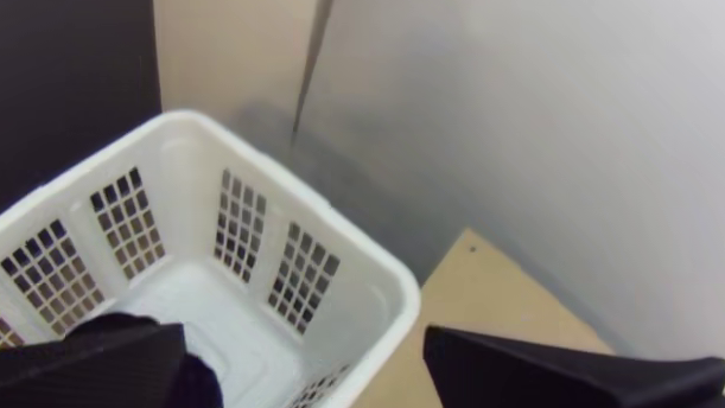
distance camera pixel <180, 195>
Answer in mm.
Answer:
Somewhere near 556 millimetres.
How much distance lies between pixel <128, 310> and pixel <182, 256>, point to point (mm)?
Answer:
About 127 millimetres apart.
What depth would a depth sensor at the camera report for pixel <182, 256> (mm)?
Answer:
It's roughly 621 millimetres from the lens.
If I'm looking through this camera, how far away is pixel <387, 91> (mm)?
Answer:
Looks like 655 millimetres.
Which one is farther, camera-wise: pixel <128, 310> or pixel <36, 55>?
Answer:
Pixel <36, 55>.
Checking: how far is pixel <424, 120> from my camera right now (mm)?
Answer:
Looks like 641 millimetres.
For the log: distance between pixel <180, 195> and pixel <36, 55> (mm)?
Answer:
That's roughly 633 millimetres.
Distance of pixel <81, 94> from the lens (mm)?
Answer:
894 millimetres from the camera.
